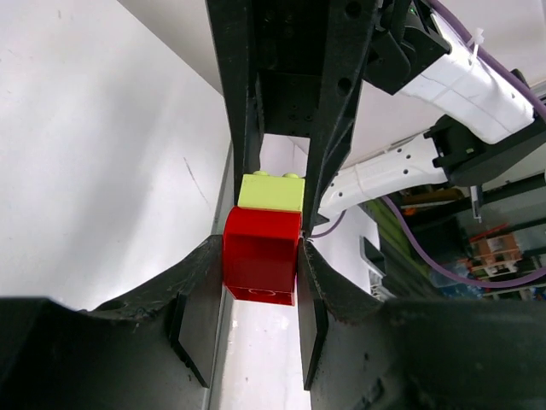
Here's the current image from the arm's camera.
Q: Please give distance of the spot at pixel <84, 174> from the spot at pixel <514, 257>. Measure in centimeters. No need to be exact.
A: 480 centimeters.
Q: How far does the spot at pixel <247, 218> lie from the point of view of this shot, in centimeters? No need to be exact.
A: 15 centimeters.
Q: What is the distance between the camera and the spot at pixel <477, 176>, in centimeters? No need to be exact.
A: 43 centimeters.
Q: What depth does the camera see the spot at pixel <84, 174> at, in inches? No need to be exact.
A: 17 inches.
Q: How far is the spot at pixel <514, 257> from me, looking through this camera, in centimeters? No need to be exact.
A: 399 centimeters.
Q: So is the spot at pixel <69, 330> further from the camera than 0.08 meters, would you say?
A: Nope.
